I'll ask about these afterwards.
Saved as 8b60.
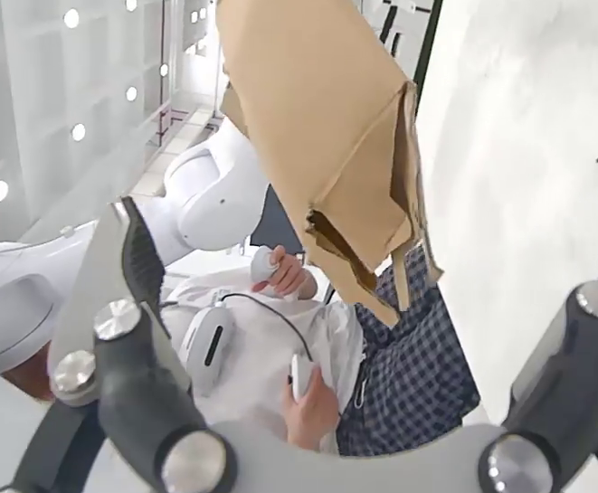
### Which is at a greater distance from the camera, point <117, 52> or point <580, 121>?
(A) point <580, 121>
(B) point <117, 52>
B

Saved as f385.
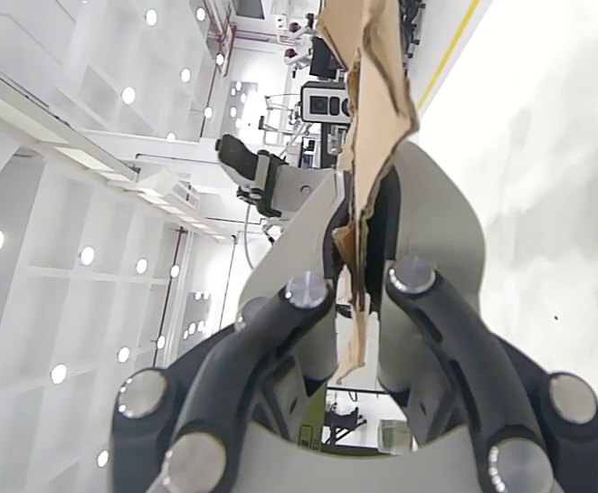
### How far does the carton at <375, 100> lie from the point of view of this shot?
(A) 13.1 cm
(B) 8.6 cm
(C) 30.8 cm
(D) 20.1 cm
B

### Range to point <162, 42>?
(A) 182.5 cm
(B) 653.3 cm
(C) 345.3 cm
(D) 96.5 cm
B

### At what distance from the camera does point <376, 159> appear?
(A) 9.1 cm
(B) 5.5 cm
A

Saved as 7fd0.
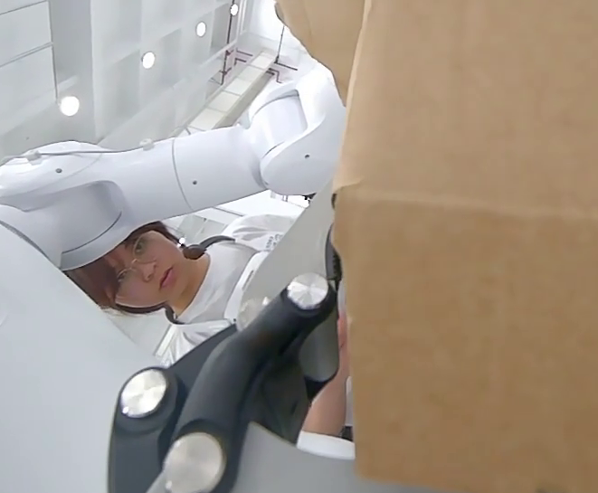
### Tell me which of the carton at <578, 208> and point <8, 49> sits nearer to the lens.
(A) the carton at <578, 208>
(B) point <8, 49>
A

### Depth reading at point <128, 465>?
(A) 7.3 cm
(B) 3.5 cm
A

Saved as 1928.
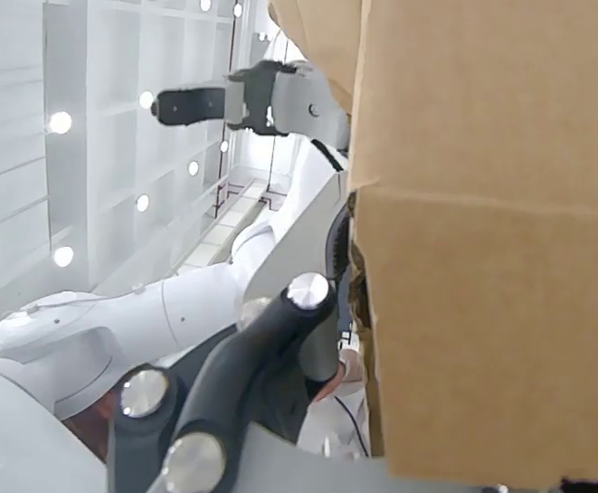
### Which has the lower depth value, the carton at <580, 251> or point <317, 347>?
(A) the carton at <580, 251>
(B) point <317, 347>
A

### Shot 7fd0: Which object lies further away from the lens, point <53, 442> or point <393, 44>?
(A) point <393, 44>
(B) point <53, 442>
B

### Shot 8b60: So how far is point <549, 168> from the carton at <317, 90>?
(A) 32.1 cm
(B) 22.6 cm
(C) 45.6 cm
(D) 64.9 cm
B

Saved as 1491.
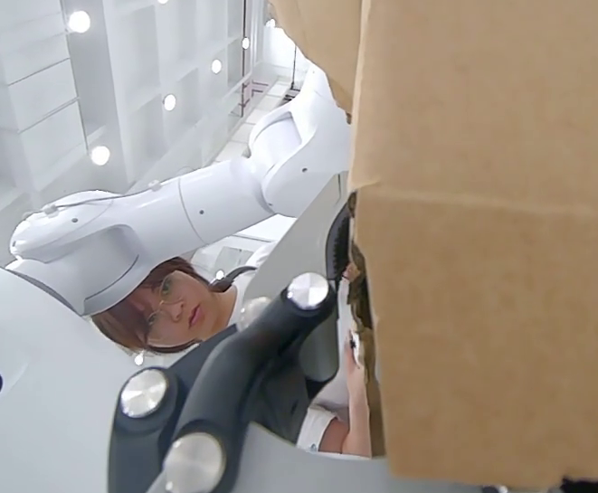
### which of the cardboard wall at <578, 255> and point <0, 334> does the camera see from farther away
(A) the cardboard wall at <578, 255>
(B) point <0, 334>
B

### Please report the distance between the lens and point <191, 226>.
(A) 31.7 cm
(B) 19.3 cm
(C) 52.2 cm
C

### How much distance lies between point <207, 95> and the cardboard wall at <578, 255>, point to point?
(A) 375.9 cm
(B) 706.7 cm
B

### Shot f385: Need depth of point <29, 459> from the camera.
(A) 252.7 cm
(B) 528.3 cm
B

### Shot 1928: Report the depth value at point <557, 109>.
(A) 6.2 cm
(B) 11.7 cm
A

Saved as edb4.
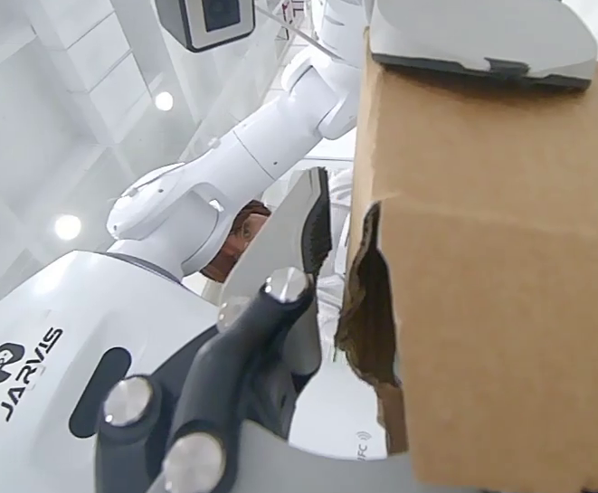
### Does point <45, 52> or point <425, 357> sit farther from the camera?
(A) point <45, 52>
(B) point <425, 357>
A

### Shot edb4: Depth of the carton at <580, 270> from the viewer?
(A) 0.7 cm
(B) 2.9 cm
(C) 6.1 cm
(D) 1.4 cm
C

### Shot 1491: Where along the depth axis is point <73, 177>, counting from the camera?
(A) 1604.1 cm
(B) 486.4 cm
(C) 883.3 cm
B

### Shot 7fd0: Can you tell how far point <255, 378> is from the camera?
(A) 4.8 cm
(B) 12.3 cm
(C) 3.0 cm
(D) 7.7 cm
D

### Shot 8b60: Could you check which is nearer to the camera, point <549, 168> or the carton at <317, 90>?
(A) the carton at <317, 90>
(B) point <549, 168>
A

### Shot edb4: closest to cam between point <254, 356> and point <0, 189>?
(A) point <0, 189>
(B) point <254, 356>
B

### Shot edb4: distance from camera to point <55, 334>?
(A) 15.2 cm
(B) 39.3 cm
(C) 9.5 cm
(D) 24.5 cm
B

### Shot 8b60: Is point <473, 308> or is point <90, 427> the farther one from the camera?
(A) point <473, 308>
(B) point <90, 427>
A

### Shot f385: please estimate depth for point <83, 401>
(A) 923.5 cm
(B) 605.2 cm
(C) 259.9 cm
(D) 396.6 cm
B

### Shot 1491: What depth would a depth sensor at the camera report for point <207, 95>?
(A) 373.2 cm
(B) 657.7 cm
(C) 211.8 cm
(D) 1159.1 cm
B

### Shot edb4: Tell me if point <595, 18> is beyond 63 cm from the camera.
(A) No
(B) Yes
A

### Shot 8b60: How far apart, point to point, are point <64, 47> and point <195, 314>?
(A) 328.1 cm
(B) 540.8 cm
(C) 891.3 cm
B

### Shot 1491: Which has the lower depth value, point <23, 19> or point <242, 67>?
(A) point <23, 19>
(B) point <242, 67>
A

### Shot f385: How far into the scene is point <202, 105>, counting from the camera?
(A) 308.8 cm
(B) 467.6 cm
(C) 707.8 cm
C

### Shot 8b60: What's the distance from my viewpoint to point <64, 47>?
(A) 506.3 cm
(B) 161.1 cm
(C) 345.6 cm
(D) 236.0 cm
A

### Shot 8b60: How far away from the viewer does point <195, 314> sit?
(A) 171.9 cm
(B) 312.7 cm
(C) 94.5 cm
C

